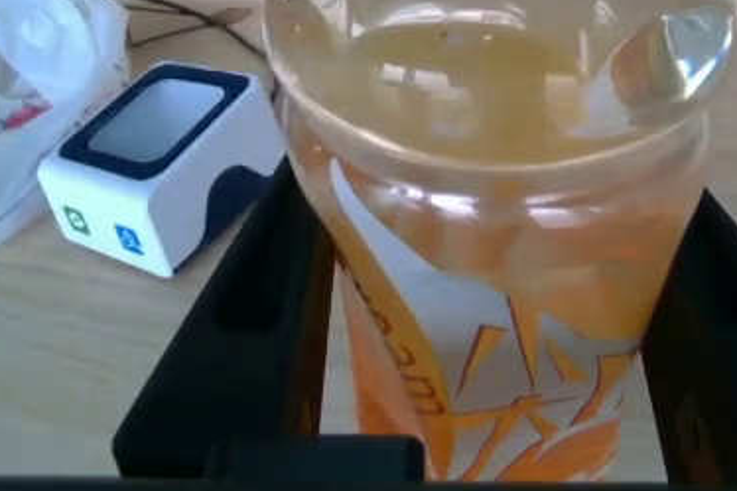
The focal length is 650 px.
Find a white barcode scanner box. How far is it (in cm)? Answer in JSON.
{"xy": [152, 178], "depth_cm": 32.9}
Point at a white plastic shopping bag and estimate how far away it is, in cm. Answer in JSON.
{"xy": [8, 42], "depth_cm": 54.3}
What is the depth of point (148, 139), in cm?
35.9
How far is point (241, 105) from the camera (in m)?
0.368
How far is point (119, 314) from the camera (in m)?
0.340
